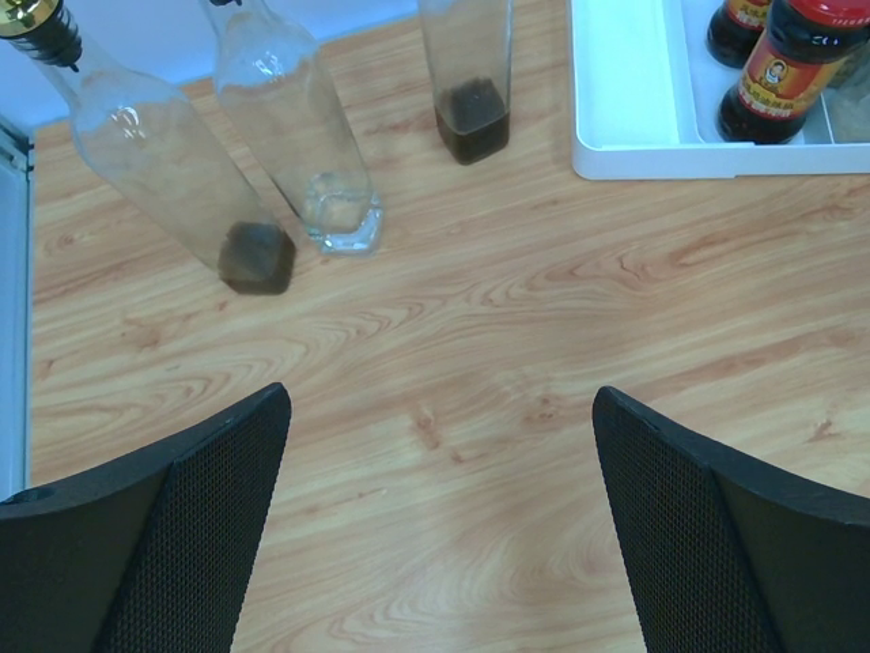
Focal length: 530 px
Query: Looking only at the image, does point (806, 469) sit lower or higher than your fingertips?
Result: lower
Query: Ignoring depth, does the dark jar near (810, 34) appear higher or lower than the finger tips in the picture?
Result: higher
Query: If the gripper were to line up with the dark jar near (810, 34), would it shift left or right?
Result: right
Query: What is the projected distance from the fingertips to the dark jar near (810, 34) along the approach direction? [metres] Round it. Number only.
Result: 0.28
